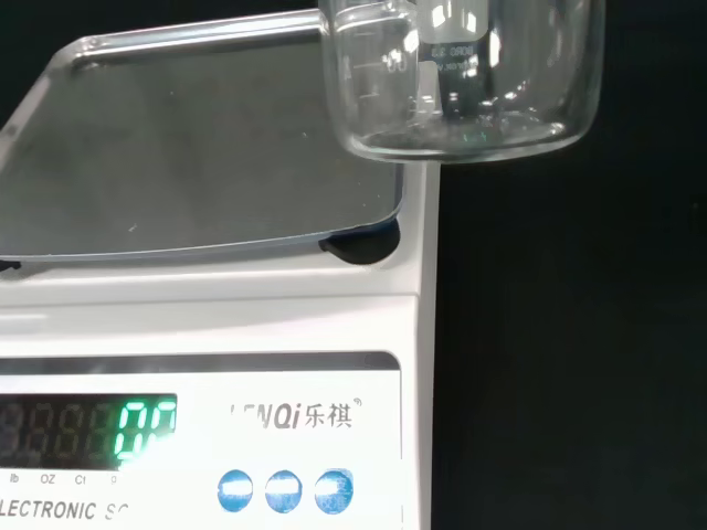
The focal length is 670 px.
depth from camera for the steel pan at column 198, row 156
Report lengths in centimetres.

28.8

Please verify whether the lens is less than 60 centimeters from the spot at pixel column 176, row 283. (Y/N)

Y

quick q: the spot at pixel column 146, row 191 farther from cam than the spot at pixel column 150, row 486? (Y/N)

Y

Give the depth of the spot at pixel column 663, row 342 relative to the camera. Report lengths in centimetres.

26.8

